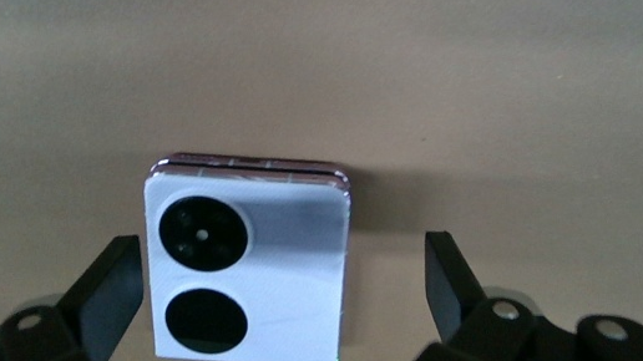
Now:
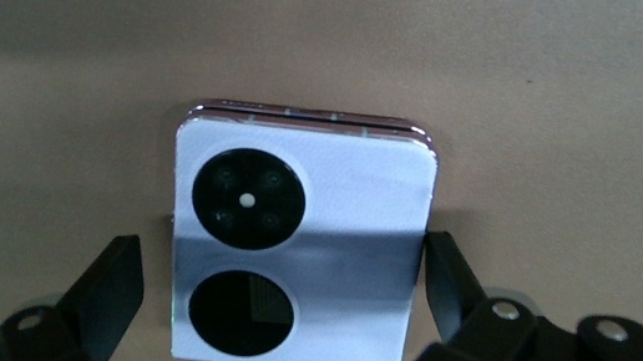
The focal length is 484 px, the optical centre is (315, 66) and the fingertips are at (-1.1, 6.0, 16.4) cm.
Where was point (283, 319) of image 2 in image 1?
[239, 323]
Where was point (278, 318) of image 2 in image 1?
[235, 323]
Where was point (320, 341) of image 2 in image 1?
[271, 339]
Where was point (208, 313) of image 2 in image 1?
[181, 320]
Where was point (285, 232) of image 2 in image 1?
[234, 257]
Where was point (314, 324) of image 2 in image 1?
[265, 326]
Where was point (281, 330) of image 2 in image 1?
[238, 332]
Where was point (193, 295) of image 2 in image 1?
[167, 308]
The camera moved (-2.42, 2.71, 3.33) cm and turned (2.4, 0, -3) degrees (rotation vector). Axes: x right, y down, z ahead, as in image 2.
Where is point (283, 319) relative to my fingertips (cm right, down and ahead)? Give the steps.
Match in image 1: (239, 323)
Lens distortion: small
Without the rotation = (239, 323) rotated by (-2.4, 0, 3) degrees = (223, 345)
Shift in x = 223 − 283 = -60 px
Pixels from centre = 223 − 315 = -92 px
Depth = (focal length × move right − pixels from centre × move ahead) ÷ shift = (484 × (-2.42) − (-92) × 3.33) ÷ (-60) = (-1171.28 − (-306.36)) ÷ (-60) = -864.92 ÷ (-60) = 14.4 cm
Right of the camera = (x − centre x) × depth ÷ focal length = (283 − 315) × 14.4 ÷ 484 = -1.0 cm
Down from the camera = (y − centre y) × depth ÷ focal length = (319 − 66) × 14.4 ÷ 484 = 7.5 cm
Offset = (right, down, depth) − fingertips = (-1.0, 7.5, 14.4) − (-1.1, 6.0, 16.4) = (0.1, 1.5, -2.0) cm
If I closed now, would that point be between the fingertips? maybe
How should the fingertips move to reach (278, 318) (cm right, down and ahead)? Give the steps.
Match in image 1: (235, 323)
Lens distortion: small
Without the rotation = (235, 323) rotated by (-2.4, 0, 3) degrees = (219, 345)
Shift in x = 219 − 278 = -59 px
Pixels from centre = 219 − 315 = -96 px
Depth = (focal length × move right − pixels from centre × move ahead) ÷ shift = (484 × (-2.42) − (-96) × 3.33) ÷ (-59) = (-1171.28 − (-319.68)) ÷ (-59) = -851.6 ÷ (-59) = 14.4 cm
Right of the camera = (x − centre x) × depth ÷ focal length = (278 − 315) × 14.4 ÷ 484 = -1.1 cm
Down from the camera = (y − centre y) × depth ÷ focal length = (318 − 66) × 14.4 ÷ 484 = 7.5 cm
Offset = (right, down, depth) − fingertips = (-1.1, 7.5, 14.4) − (-1.1, 6.0, 16.4) = (0.0, 1.5, -2.0) cm
If I closed now, would that point be between the fingertips? maybe
